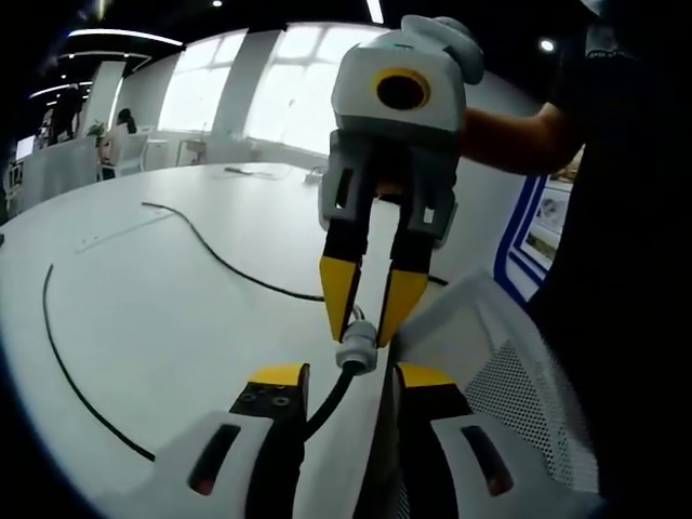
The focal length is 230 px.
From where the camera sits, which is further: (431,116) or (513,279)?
(513,279)

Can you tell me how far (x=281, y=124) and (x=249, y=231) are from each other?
8.624ft

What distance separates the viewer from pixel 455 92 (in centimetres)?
8.2

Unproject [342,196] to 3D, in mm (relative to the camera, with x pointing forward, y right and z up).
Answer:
(137, -5, 40)

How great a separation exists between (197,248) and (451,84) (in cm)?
45.8

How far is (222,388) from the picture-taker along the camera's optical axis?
0.178 metres

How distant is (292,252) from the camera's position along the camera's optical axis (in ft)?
1.584

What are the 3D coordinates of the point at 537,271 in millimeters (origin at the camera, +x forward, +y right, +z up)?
(1359, 1480, -79)

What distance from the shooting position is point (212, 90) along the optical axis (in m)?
2.375

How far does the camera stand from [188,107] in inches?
99.62

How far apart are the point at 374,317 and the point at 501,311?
0.672 feet

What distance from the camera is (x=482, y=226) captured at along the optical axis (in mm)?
2070

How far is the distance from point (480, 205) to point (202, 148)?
353.3 cm

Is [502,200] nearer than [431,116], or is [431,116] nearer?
[431,116]

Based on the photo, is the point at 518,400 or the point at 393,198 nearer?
the point at 518,400

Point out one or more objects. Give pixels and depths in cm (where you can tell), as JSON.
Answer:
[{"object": "cable", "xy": [325, 406]}, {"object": "gland", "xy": [356, 353], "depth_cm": 11.4}]

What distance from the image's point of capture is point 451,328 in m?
0.281

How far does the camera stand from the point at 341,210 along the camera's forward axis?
0.133m
